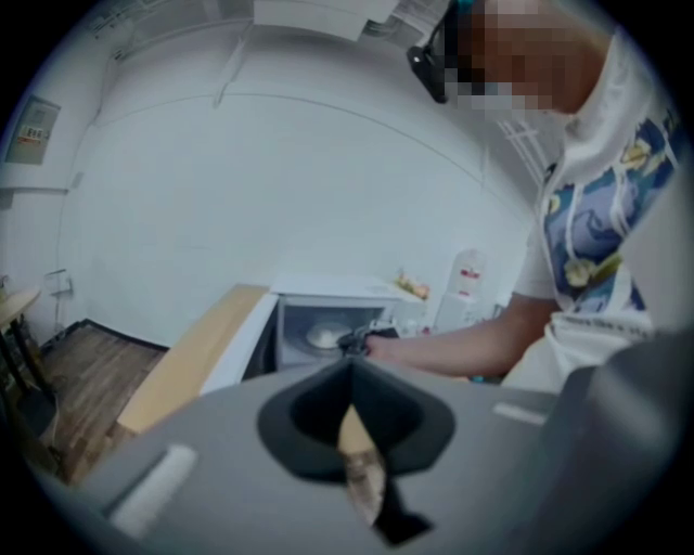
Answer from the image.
How far are the white bottle located at (464, 283) and the point at (452, 272) from each other in centimetres?
17.4 cm.
Along the camera's viewing axis, how much farther is the white bottle located at (464, 283) than the microwave located at (324, 314) in centimetres?
69.2 cm.
Determine whether the point at (270, 164) is positioned farther from the camera than the plate located at (322, 338).
Yes.
Of the two, the point at (498, 297) and the point at (437, 272), which one is farther back?
The point at (498, 297).
